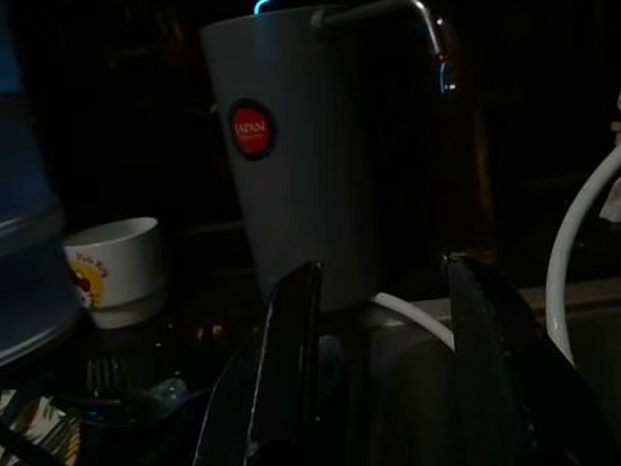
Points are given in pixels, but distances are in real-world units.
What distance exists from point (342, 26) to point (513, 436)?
368 millimetres

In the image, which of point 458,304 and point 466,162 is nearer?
point 458,304

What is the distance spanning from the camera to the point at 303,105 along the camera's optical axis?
414 mm

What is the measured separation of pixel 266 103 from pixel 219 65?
50 millimetres

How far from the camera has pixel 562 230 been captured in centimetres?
35.3

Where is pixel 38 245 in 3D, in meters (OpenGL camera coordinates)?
(-0.233, -0.010, -0.500)

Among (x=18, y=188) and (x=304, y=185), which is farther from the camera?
(x=18, y=188)

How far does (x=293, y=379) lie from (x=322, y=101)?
0.36m

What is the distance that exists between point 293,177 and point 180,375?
0.538 ft

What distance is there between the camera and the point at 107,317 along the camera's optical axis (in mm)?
507

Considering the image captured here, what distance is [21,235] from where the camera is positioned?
46.0 centimetres

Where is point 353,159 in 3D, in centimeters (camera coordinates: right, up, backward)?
(3.4, 5.9, -44.1)

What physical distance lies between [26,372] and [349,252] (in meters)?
0.27

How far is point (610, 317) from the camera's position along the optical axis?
45.6 centimetres

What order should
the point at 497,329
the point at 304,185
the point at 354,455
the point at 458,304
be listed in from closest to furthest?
1. the point at 497,329
2. the point at 458,304
3. the point at 354,455
4. the point at 304,185

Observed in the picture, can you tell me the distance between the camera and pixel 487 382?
0.264 feet

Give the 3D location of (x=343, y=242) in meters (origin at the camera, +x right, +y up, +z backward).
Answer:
(0.027, -0.007, -0.453)

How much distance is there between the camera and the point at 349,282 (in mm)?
464

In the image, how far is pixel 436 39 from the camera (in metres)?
0.32

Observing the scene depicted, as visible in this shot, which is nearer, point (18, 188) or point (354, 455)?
point (354, 455)

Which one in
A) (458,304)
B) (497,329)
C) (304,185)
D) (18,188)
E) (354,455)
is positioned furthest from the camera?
(18,188)

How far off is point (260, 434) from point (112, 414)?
302 mm

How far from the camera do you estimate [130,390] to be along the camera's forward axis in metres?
0.36
